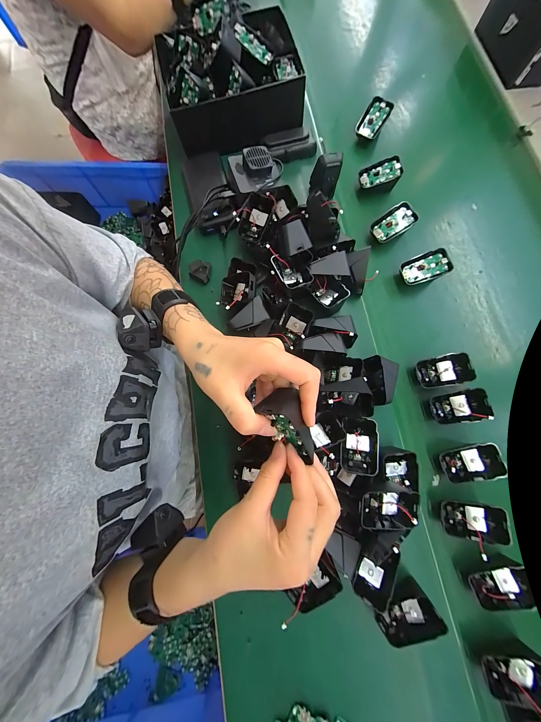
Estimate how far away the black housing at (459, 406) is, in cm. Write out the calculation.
Endpoints: (425, 413), (490, 405)
Actual span ≈ 9.5 cm
Span in the image = √((490 − 425)² + (413 − 405)²) = 65 px
Focal length ≈ 240 px
Depth = focal length × actual span ÷ span in the image = 240 × 9.5 ÷ 65 = 35.1 cm
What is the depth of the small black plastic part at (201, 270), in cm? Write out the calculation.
Endpoints: (200, 259), (200, 283)
Actual span ≈ 4.1 cm
Span in the image = 283 − 259 = 24 px
Depth = focal length × actual span ÷ span in the image = 240 × 4.1 ÷ 24 = 41.0 cm
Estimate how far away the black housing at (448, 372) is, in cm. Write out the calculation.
Endpoints: (415, 379), (471, 365)
Actual span ≈ 8.6 cm
Span in the image = √((471 − 415)² + (379 − 365)²) = 58 px
Depth = focal length × actual span ÷ span in the image = 240 × 8.6 ÷ 58 = 35.6 cm
